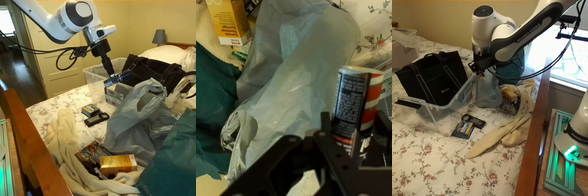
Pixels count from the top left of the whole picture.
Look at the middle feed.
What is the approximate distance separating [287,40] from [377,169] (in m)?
0.29

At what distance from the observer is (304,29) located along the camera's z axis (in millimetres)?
311

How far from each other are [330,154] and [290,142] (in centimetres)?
2.8

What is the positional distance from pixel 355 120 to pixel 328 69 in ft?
0.52

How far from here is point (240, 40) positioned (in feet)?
1.40

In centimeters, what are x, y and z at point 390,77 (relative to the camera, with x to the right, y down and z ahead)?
(13.2, -2.8, 26.3)

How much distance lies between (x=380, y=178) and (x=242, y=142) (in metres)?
0.26

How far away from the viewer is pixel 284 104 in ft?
0.95

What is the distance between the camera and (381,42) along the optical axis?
39.2 centimetres

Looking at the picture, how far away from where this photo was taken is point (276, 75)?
293 mm

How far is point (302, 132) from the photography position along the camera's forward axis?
11.10 inches

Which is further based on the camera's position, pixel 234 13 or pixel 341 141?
pixel 234 13

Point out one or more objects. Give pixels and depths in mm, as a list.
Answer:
- small bottle (350, 95): 139 mm

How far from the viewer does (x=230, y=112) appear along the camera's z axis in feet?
1.62

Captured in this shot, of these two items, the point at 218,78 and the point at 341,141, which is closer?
the point at 341,141

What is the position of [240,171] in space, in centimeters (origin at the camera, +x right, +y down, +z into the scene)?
(-8.0, 11.1, 31.2)

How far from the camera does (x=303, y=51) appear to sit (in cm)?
29.4

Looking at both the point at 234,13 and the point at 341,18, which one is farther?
the point at 234,13
